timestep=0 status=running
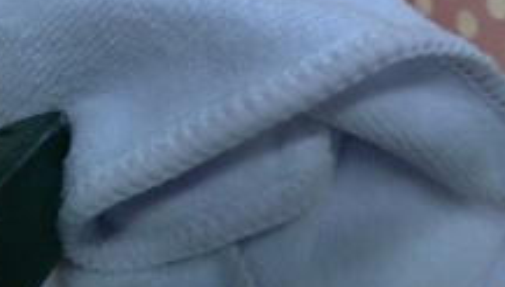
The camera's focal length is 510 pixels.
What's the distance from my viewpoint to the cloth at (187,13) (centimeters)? 7.2
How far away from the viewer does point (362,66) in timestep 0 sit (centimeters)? 6.9
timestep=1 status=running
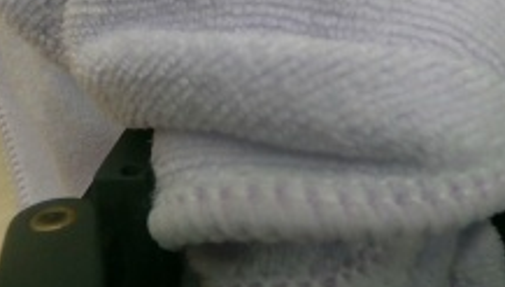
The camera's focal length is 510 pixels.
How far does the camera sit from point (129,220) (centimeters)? 7.6
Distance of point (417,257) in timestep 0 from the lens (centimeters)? 9.5
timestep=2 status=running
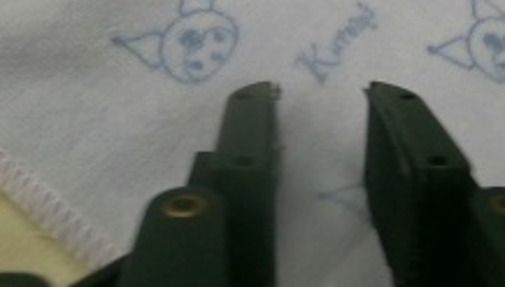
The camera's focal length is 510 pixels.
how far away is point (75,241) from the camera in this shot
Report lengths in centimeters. 9.0
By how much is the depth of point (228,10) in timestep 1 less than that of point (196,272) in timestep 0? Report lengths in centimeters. 2.3
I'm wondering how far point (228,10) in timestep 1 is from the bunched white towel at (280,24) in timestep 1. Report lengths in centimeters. 0.7
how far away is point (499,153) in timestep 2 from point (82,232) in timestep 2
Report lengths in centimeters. 10.0
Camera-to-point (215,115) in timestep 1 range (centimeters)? 6.8
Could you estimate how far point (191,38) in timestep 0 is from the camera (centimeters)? 7.4
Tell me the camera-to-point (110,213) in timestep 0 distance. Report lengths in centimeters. 8.8
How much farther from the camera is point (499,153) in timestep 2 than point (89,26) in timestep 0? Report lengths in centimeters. 5.0
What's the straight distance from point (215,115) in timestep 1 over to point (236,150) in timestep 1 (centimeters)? 0.6
